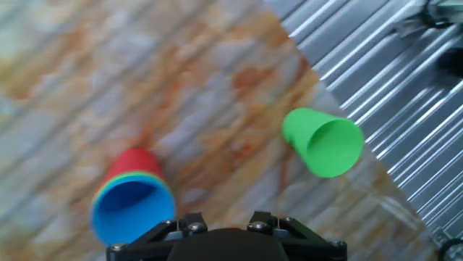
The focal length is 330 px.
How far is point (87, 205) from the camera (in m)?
0.412
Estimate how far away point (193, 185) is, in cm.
44.6
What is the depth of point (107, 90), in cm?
38.1
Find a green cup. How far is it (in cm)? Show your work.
Pixel: (323, 136)
Endpoints: (300, 108), (350, 167)
Size in the image = √((350 − 300)² + (167 − 108)²) = 77 px
Physical size ≈ 9.8 cm
Distance = focal length × physical size / size in the image = 330 × 9.8 / 77 = 42.0 cm
